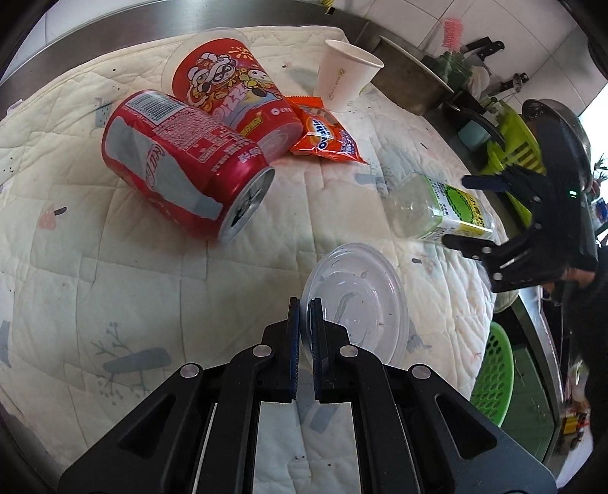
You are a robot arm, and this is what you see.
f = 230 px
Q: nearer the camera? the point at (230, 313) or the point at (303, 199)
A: The point at (230, 313)
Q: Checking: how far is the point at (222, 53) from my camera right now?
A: Approx. 124 millimetres
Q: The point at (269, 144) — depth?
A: Approx. 151 millimetres
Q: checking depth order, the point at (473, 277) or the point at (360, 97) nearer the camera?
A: The point at (473, 277)
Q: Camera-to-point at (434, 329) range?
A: Approx. 183 millimetres
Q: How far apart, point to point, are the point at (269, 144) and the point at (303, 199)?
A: Approx. 54 millimetres
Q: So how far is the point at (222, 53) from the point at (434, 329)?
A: Approx. 294 millimetres
